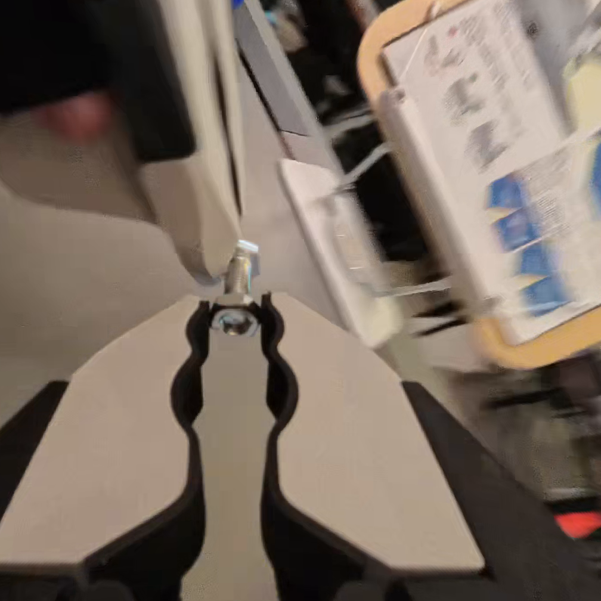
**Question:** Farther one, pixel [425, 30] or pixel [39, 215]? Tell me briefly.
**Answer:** Pixel [425, 30] is further away.

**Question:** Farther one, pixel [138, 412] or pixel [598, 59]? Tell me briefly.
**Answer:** Pixel [598, 59] is further away.

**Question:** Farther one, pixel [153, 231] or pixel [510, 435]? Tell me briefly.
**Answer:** Pixel [510, 435] is further away.

